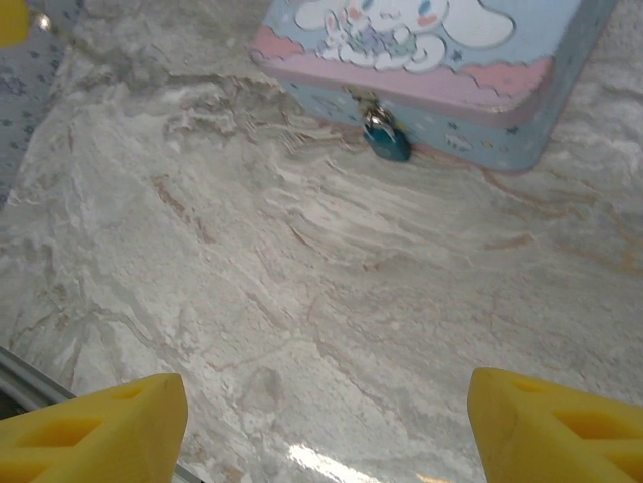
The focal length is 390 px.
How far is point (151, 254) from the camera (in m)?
0.362
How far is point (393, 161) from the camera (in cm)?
26.1
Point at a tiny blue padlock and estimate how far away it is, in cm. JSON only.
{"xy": [389, 143], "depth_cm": 24.0}
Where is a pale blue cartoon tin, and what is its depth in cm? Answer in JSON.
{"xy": [474, 75], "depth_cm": 17.0}
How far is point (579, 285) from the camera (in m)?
0.194
